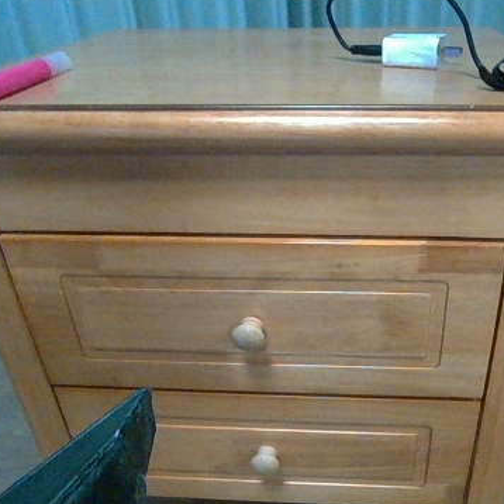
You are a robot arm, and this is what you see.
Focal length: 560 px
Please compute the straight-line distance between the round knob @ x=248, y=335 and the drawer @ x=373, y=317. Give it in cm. 9.5cm
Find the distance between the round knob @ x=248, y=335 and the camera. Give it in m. 0.415m
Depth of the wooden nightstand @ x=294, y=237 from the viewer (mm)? 398mm
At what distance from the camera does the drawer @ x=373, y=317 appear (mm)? 424mm
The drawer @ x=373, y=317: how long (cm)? 36.5cm
